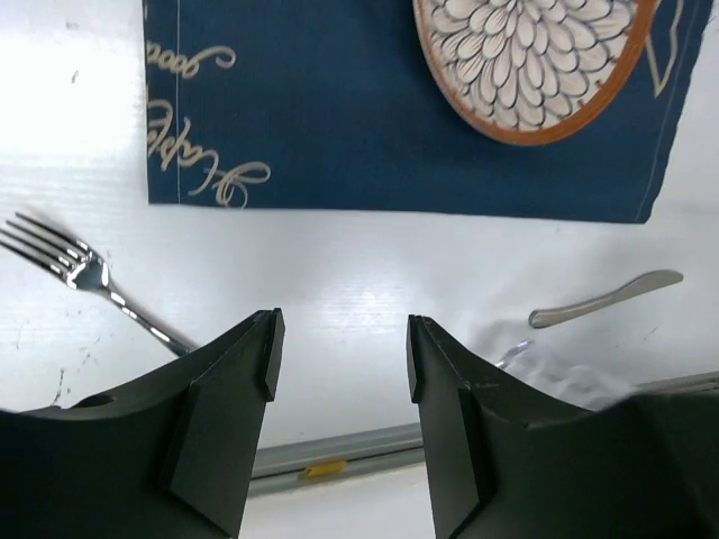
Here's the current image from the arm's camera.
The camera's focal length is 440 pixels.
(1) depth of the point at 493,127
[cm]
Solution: Approximately 31.1 centimeters.
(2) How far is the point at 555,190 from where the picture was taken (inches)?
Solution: Approximately 15.4 inches.
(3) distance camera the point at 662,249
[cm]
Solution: Approximately 48.4 centimeters.
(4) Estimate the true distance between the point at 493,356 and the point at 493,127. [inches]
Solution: Approximately 8.9 inches.
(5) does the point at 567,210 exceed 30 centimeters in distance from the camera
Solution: Yes.
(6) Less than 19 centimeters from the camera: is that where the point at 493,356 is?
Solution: No.
